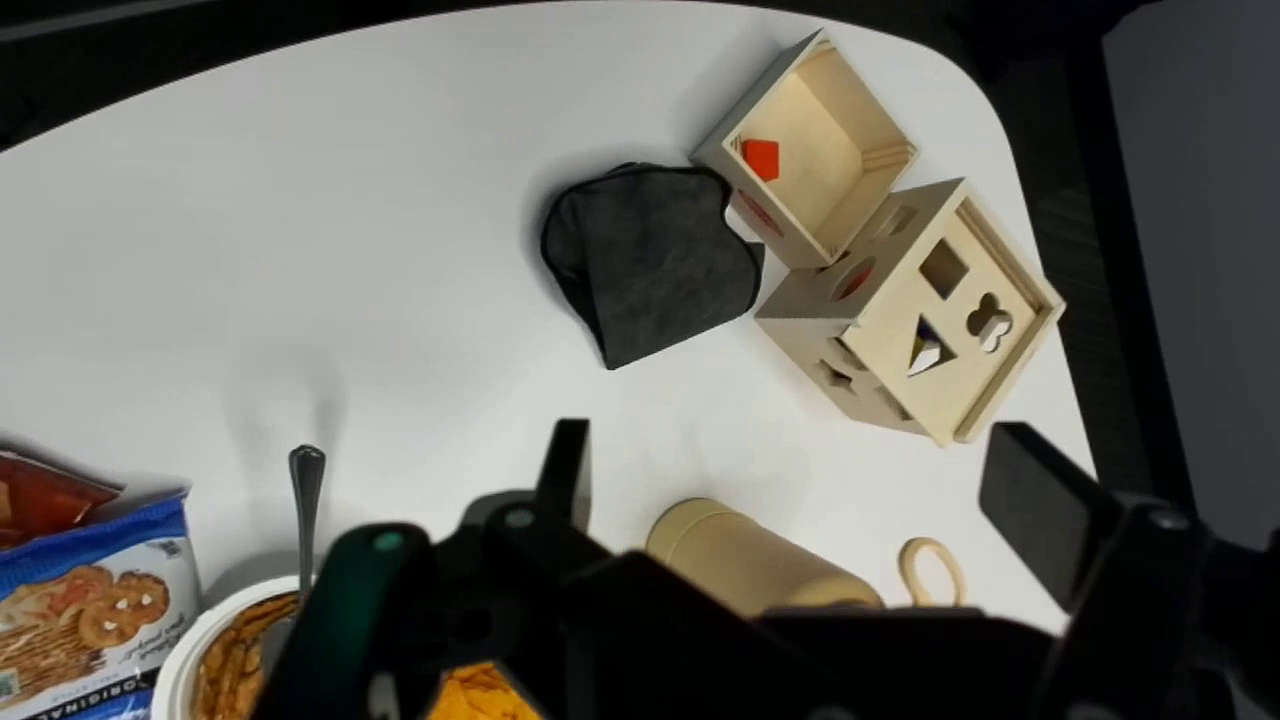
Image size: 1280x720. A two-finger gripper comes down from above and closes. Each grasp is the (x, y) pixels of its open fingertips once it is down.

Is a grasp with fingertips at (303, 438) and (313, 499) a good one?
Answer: No

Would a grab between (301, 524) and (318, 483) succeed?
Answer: No

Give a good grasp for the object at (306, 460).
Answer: [[280, 502], [340, 498]]

